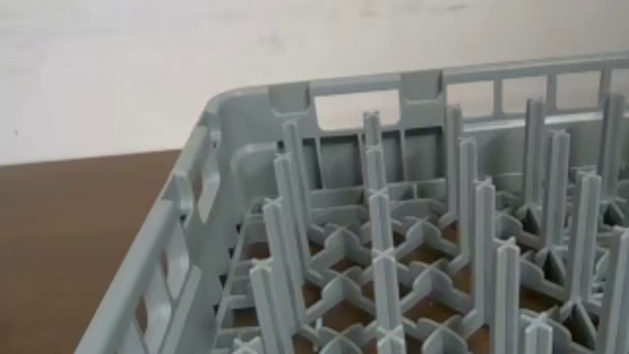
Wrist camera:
lens-to-spot at pixel (69, 235) distance:
52.5 cm.
viewer distance to the spot at pixel (449, 73):
45.6 cm.
the spot at pixel (266, 329) depth from viewpoint:
29.0 cm.
distance camera to the spot at pixel (574, 248):
33.4 cm.
